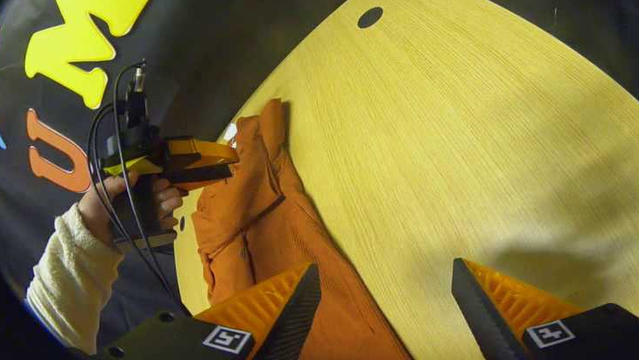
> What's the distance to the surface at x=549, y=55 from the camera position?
6.8 inches or so.
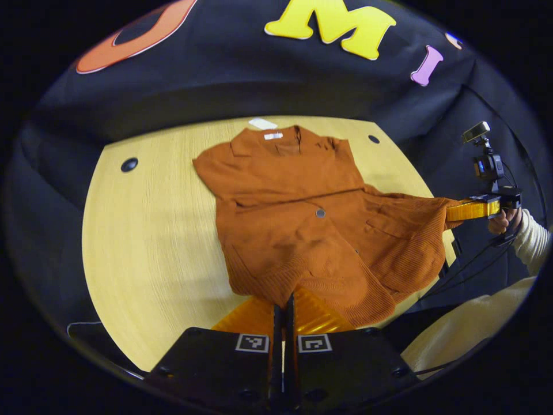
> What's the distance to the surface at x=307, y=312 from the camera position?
3.6 inches or so.
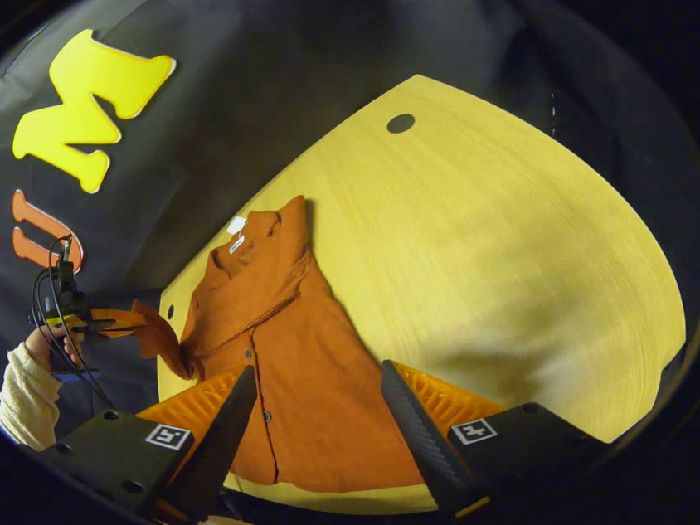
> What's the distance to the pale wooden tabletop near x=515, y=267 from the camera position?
9.1 inches or so.
